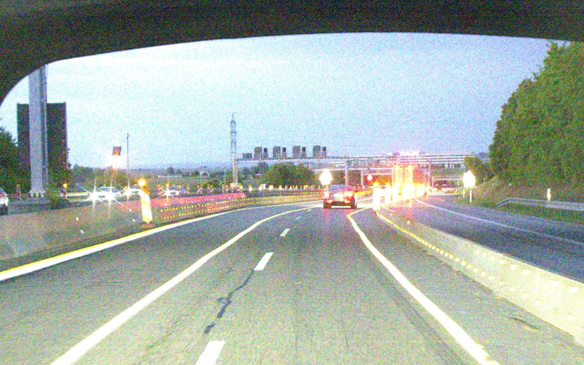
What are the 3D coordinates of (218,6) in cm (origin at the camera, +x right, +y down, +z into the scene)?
(-205, -489, 4161)

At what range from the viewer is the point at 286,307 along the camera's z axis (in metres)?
17.4

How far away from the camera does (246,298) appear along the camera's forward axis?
1879 centimetres

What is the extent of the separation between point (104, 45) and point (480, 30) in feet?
42.0

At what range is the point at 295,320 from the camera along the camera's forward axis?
15.8 meters

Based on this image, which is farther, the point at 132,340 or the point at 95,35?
the point at 95,35

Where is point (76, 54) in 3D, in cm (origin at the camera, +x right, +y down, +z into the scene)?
(-588, -347, 4060)

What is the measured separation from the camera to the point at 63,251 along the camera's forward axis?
30.2 meters

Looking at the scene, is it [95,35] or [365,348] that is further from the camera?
[95,35]

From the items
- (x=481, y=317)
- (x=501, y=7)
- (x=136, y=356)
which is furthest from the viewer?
(x=501, y=7)

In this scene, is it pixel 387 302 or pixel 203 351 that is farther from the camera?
pixel 387 302

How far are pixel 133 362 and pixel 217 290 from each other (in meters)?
7.94

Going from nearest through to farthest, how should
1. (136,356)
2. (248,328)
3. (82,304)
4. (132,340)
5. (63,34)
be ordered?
(136,356) < (132,340) < (248,328) < (82,304) < (63,34)

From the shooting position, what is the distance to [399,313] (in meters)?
16.9

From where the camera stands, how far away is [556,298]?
16.2 metres

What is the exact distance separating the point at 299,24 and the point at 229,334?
28.8 m

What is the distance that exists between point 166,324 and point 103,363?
3249 millimetres

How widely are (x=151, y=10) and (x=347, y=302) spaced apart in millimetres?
23815

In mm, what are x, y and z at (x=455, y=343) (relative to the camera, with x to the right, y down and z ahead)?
(1522, 1489, 13766)

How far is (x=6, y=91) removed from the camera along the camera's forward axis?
129ft

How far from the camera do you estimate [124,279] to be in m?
22.0

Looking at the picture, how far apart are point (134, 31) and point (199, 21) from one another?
1959 millimetres

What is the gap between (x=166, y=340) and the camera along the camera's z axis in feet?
45.6
